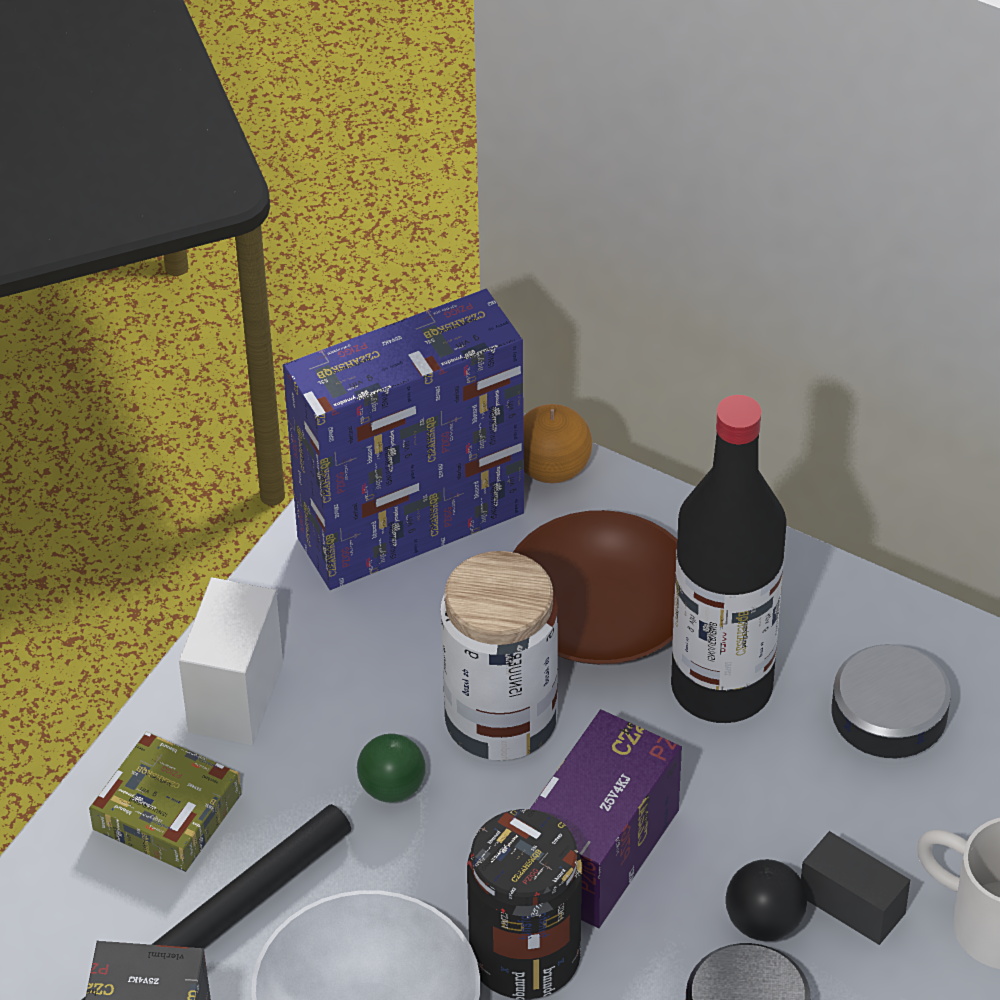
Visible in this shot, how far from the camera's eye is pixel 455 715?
251.5 cm

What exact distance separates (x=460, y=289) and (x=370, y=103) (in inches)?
13.38

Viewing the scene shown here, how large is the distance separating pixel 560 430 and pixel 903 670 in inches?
13.05

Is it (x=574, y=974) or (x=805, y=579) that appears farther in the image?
(x=805, y=579)

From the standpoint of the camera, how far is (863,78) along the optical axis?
2501 millimetres

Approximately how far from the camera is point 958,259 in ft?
8.457

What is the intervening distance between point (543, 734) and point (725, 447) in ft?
0.956

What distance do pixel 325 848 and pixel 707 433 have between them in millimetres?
586

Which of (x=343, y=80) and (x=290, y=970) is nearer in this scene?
(x=290, y=970)

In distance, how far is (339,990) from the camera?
7.893ft

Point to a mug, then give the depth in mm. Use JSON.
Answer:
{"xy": [971, 887], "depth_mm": 2373}

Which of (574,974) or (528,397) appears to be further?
(528,397)

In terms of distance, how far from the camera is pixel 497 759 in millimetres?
2529

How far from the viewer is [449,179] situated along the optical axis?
4.216m

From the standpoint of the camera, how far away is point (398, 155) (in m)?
4.244

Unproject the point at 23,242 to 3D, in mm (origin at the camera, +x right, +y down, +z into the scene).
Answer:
(-480, -260, 3508)

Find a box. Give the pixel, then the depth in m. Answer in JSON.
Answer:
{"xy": [231, 661], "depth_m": 2.488}

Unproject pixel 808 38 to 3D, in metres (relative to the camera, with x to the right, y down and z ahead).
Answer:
(0.222, -0.332, 2.503)

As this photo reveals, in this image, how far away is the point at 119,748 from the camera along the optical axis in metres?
2.548
